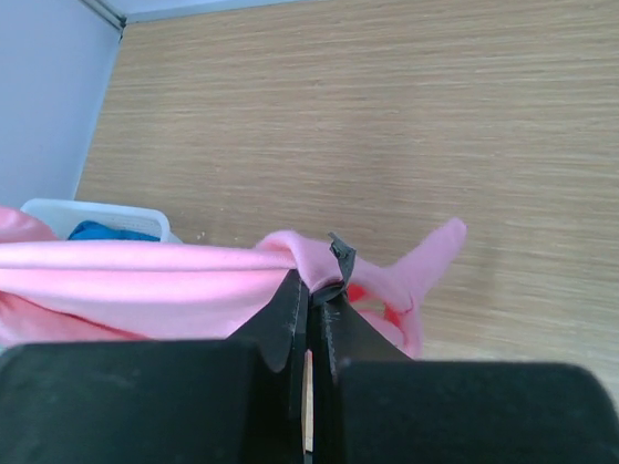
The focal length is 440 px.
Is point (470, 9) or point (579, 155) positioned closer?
point (579, 155)

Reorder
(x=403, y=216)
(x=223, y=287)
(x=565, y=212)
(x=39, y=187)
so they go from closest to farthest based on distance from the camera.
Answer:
(x=223, y=287) → (x=565, y=212) → (x=403, y=216) → (x=39, y=187)

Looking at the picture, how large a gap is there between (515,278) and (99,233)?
62.8cm

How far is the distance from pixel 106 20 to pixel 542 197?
948 mm

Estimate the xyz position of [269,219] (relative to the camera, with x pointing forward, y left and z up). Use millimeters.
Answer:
(674, 61, 19)

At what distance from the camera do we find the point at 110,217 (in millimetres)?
692

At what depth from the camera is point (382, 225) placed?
600 millimetres

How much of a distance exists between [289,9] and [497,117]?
0.422 m

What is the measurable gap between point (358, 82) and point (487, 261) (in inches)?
13.15

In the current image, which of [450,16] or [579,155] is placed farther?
[450,16]

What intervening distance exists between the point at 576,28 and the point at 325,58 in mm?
359

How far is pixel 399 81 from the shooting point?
0.639 meters

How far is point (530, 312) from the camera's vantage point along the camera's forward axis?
1.646ft

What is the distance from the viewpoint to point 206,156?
757mm

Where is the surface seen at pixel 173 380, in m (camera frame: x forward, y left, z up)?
(0.033, 0.010, -0.011)

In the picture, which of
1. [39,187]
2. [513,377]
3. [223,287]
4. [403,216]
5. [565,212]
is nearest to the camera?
[513,377]

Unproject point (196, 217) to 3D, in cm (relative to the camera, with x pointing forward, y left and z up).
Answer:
(73.4, 19.0, 2.4)

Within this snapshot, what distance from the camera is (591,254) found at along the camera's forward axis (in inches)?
19.26

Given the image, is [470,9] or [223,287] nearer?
[223,287]

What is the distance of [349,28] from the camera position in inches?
27.46

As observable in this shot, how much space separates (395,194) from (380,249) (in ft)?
0.264

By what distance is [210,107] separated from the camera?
2.555 ft

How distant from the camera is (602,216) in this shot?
0.493m
